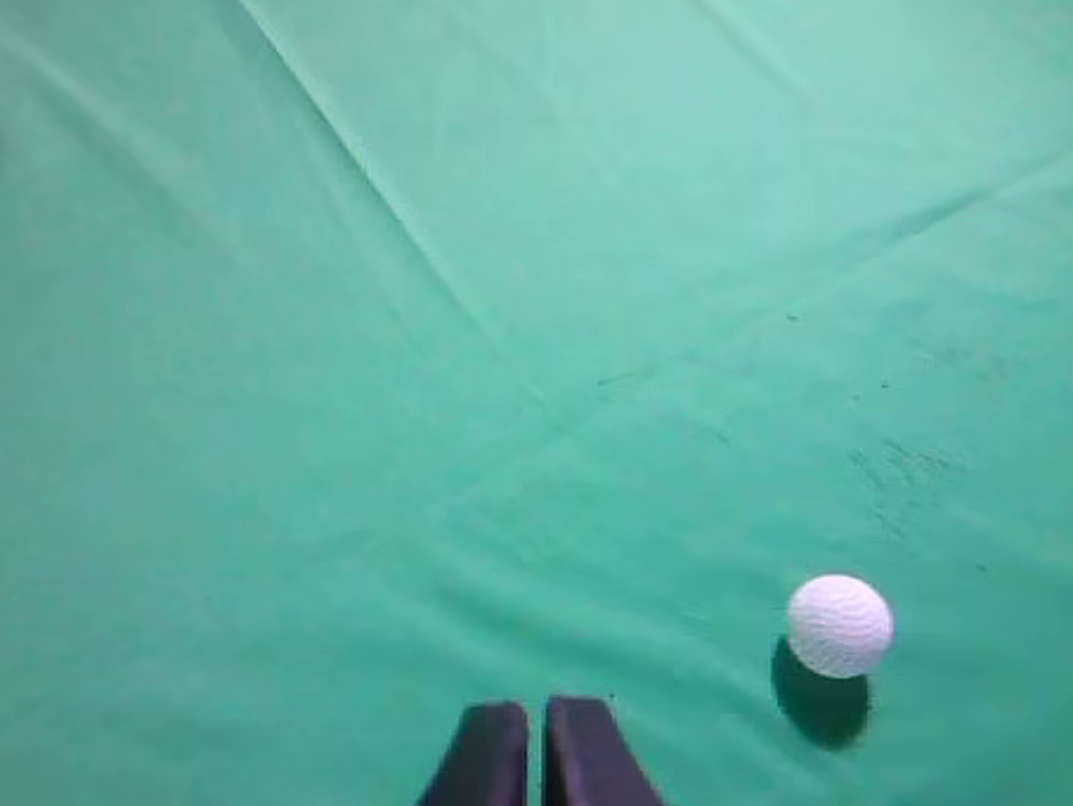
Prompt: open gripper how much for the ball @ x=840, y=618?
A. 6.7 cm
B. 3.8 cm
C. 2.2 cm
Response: B

